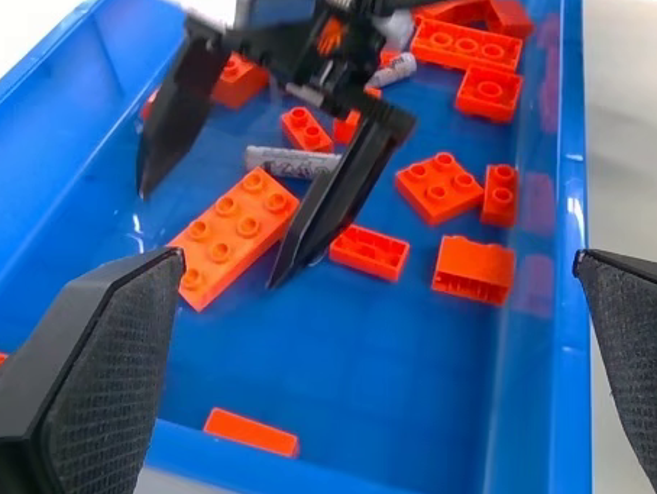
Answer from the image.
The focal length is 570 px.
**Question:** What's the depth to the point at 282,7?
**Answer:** 18.4 centimetres

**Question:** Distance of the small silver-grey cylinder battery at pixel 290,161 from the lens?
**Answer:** 26.1 centimetres

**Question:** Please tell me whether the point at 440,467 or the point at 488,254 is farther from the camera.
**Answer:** The point at 488,254

